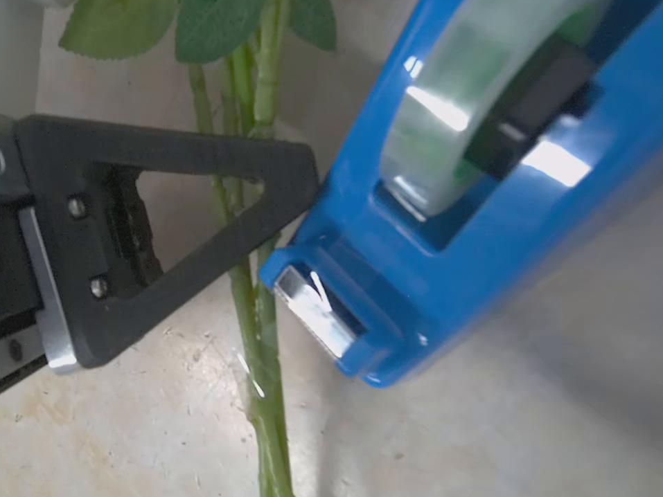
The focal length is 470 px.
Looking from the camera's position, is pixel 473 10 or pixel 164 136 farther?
pixel 164 136

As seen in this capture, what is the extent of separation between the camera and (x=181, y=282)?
0.125 meters

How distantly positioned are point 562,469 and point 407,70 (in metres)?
0.107

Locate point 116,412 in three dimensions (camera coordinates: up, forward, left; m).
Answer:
(-0.076, 0.208, 0.105)

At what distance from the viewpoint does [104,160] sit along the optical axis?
11.6cm

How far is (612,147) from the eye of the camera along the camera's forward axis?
3.78 inches

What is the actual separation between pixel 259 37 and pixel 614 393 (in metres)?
0.131

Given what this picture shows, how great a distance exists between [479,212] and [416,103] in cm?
2.5

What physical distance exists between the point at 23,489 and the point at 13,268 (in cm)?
21.9

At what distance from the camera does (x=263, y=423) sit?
152 mm

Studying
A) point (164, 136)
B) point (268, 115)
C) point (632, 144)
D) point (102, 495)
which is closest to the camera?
point (632, 144)

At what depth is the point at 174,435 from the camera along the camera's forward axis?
0.634 ft

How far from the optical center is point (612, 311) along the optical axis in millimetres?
141

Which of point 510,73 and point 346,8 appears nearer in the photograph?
point 510,73

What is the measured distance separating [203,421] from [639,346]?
0.468 ft

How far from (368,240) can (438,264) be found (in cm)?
1.8

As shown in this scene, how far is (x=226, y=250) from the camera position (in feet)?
0.425

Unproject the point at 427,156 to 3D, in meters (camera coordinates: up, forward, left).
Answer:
(0.017, 0.105, -0.018)

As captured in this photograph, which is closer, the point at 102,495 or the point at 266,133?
the point at 266,133

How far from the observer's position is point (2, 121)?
3.89 inches

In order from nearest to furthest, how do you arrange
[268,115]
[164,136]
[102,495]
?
[164,136] → [268,115] → [102,495]

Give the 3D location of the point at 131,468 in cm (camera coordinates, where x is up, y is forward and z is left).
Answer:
(-10.0, 20.3, 9.5)

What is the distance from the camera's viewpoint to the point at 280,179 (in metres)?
0.134
